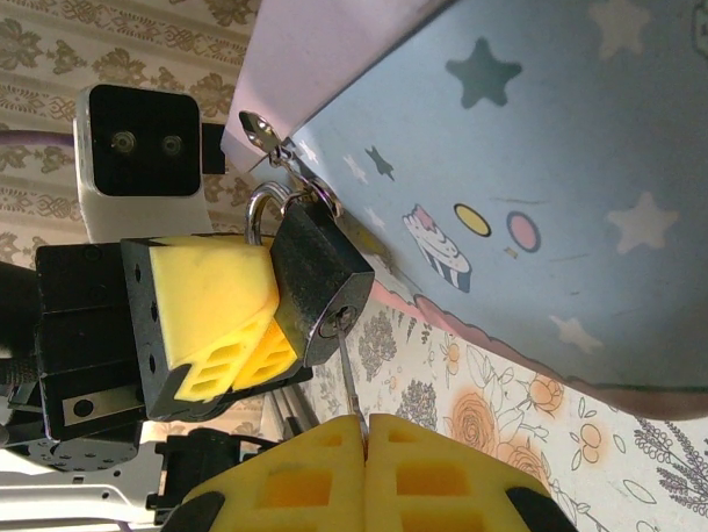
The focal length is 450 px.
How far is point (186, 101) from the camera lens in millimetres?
182

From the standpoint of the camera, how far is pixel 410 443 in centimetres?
7.7

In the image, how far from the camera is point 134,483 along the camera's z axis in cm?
40.0

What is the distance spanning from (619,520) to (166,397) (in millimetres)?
152

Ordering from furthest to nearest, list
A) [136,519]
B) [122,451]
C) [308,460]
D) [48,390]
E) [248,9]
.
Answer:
[248,9] → [136,519] → [122,451] → [48,390] → [308,460]

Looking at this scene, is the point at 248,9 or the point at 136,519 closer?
the point at 136,519

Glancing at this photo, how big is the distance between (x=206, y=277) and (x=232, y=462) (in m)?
0.39

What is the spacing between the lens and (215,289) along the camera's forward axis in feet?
0.39

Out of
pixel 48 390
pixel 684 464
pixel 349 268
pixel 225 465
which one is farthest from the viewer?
pixel 225 465

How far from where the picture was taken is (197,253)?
0.394 feet

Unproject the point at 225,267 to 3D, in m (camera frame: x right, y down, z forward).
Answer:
(-0.033, 0.000, 0.118)

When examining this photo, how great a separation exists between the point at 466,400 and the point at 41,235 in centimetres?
67.9

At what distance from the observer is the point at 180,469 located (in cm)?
42.5

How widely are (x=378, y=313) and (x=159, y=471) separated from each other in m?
0.26

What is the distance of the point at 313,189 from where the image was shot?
113mm

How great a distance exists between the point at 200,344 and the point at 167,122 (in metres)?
0.11

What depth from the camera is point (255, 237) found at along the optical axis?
133mm

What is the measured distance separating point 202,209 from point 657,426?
0.19 m

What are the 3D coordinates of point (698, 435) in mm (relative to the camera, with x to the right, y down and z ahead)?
(101, 49, 130)

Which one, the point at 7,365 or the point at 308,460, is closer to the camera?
the point at 308,460

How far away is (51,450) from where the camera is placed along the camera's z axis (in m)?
0.25

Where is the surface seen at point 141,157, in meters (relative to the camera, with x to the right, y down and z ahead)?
(-0.083, -0.042, 0.177)
